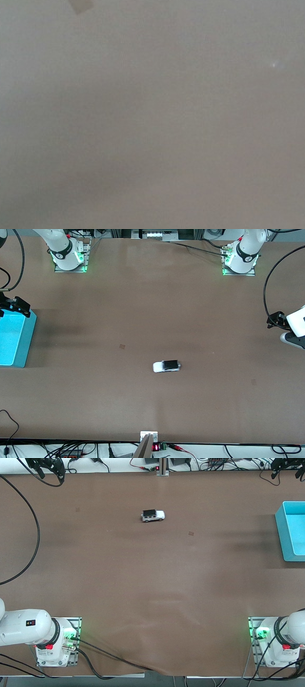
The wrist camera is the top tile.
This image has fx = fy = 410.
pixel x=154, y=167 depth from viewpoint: 0.531 m.
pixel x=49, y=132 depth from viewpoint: 0.521 m.
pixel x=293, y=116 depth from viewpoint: 0.510 m.
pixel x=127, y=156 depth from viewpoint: 0.527 m.
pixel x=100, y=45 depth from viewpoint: 0.492 m.
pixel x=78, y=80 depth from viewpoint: 0.503 m.
